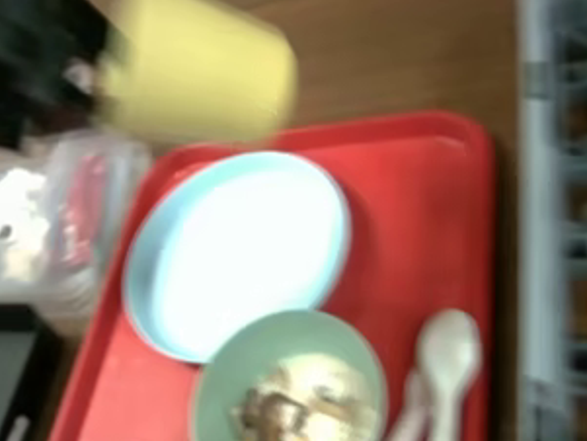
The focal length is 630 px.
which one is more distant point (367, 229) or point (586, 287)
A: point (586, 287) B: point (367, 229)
B
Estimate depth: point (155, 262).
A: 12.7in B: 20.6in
B
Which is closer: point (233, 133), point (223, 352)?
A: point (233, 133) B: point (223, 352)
A
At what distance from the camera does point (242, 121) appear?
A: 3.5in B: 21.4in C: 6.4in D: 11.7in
D
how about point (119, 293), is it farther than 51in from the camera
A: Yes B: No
B
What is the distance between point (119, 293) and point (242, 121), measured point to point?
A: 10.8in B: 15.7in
A
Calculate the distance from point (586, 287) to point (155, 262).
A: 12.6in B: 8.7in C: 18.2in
A
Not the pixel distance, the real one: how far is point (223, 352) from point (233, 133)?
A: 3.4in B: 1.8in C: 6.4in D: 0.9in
C
